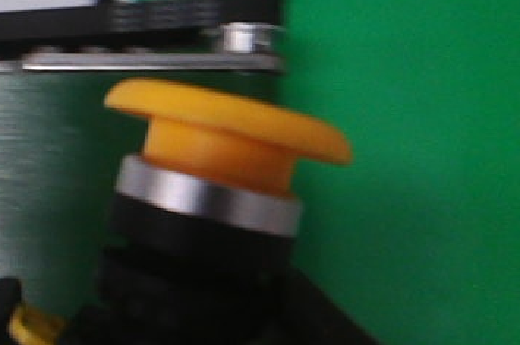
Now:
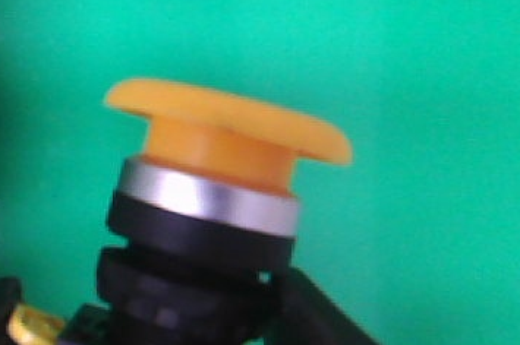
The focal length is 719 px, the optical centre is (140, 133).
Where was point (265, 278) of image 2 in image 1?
on the gripper
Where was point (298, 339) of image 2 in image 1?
on the gripper
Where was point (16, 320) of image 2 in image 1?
on the gripper
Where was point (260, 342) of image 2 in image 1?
on the gripper
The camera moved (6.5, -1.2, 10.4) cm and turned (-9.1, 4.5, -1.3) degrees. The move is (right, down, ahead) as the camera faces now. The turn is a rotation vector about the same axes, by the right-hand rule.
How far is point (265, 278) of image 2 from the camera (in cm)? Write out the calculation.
Match in image 1: it moves with the camera, so can't triangulate
Depth: about 10.5 cm
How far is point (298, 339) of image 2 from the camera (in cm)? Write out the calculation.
Match in image 1: it moves with the camera, so can't triangulate
Depth: about 9.6 cm
